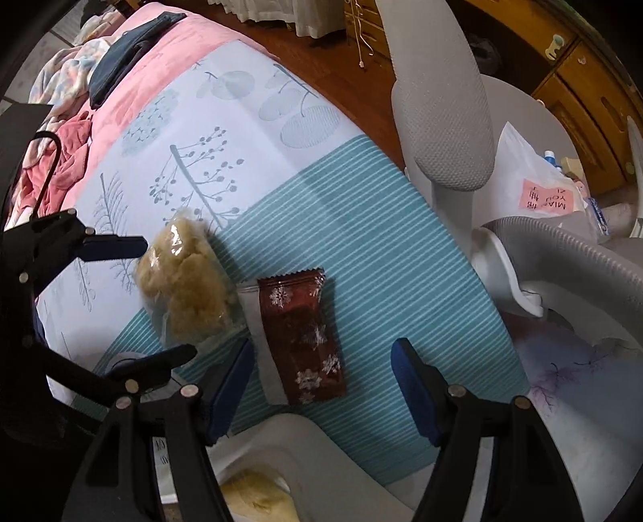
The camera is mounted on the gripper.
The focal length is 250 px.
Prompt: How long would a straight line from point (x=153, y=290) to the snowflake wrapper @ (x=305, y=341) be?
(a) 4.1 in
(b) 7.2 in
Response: (a)

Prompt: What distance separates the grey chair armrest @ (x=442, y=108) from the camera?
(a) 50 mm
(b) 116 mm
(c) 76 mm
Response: (b)

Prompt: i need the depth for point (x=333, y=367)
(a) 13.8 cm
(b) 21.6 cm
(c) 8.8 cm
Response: (a)

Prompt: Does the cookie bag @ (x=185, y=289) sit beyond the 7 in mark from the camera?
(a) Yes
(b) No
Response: (b)

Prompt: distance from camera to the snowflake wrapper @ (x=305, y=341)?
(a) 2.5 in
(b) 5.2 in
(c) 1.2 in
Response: (b)

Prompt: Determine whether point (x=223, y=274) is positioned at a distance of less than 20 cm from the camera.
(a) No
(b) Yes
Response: (b)

